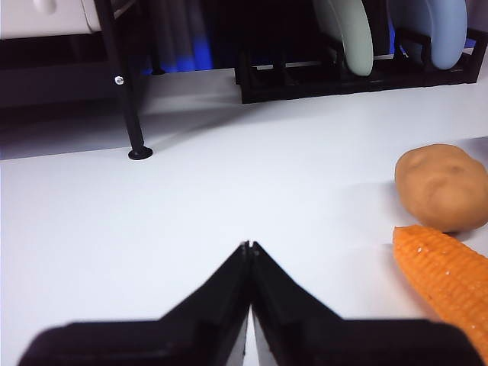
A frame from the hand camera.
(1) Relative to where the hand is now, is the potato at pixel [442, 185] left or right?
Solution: right
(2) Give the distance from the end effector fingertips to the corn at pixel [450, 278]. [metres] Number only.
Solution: 0.130
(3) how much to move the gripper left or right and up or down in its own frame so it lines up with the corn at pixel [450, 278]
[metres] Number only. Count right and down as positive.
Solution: (0.112, 0.046)
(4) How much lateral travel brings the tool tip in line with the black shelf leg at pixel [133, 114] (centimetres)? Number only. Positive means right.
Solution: -12.9
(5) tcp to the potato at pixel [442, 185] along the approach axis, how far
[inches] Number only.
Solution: 4.5
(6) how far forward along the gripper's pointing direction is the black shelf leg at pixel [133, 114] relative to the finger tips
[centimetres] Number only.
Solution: 27.3
